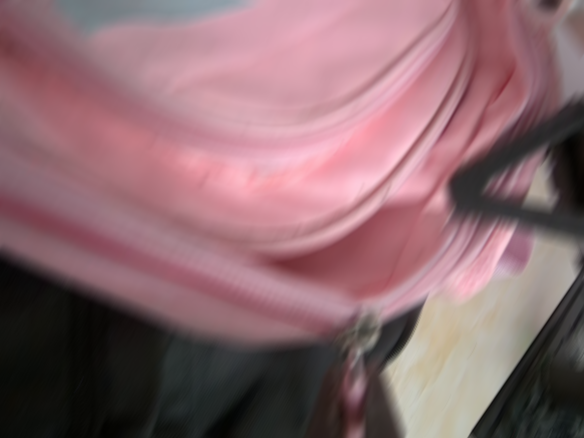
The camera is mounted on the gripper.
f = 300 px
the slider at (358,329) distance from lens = 9.8 cm
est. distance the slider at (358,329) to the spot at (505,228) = 8.8 cm
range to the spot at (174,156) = 10.0 cm
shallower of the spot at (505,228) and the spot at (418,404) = the spot at (505,228)
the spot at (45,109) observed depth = 8.9 cm
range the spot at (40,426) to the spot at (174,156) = 10.8 cm
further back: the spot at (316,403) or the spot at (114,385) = the spot at (114,385)
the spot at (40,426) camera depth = 12.9 cm
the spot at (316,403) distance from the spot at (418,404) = 25.0 cm
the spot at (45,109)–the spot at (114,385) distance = 10.3 cm
